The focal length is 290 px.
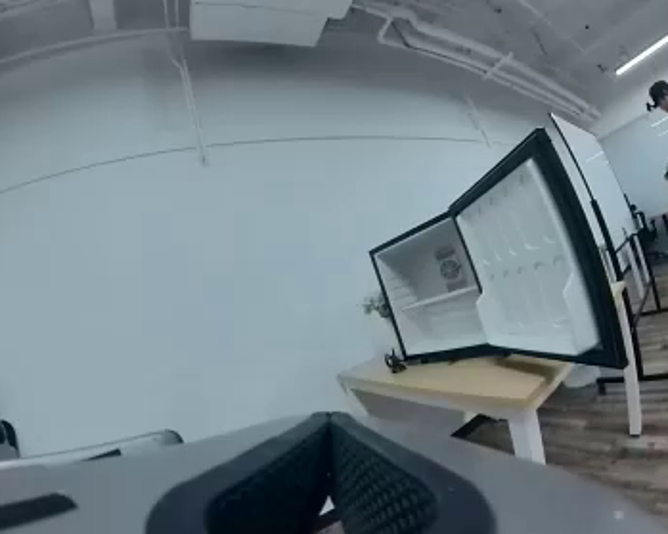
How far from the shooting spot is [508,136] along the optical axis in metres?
2.876

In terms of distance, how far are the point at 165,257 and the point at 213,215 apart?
0.328 m

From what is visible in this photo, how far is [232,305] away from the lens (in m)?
1.367

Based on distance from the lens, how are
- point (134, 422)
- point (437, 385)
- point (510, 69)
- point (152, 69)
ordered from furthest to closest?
point (510, 69), point (152, 69), point (134, 422), point (437, 385)

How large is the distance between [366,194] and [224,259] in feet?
3.239

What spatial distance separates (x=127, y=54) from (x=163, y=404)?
7.193ft

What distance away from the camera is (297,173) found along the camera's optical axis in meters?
1.689

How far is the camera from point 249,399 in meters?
1.285

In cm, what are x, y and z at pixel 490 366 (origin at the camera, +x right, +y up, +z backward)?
(46.3, -29.1, -76.0)

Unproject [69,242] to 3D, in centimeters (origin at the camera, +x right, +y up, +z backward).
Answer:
(-130.5, 13.3, -112.2)

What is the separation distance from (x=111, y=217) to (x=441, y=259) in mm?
1578

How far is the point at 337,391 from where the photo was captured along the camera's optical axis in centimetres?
144.2

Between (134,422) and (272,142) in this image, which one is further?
(272,142)

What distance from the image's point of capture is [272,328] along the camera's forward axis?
1.411 metres

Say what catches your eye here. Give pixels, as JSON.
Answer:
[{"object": "fridge", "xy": [443, 286]}]

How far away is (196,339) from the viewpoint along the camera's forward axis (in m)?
1.264

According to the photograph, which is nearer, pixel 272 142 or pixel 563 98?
pixel 272 142

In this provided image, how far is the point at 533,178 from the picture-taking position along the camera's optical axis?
48.0cm
